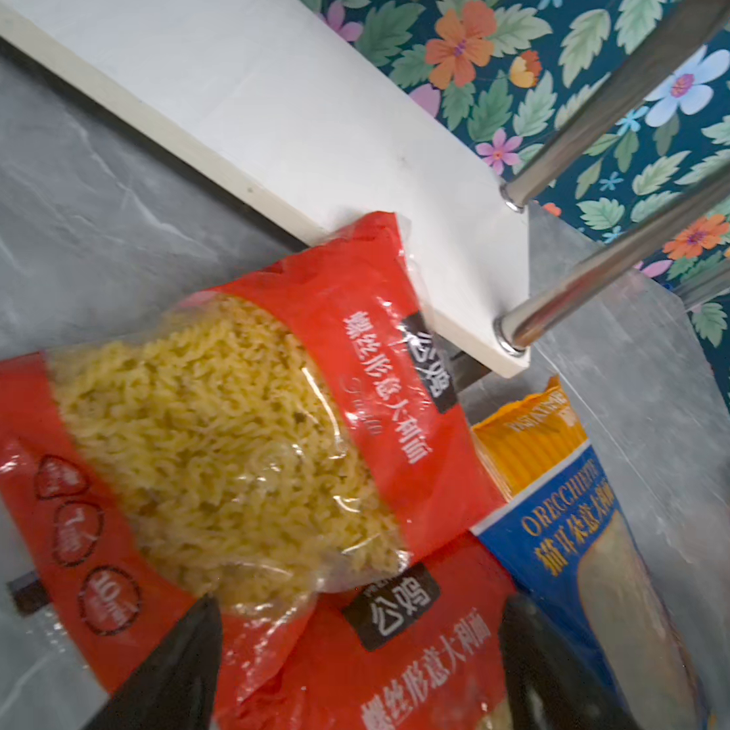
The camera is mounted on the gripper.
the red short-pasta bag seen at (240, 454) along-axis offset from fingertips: 4 in
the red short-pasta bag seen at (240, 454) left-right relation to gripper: left
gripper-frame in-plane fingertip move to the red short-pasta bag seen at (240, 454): 2 in left; 1 in down
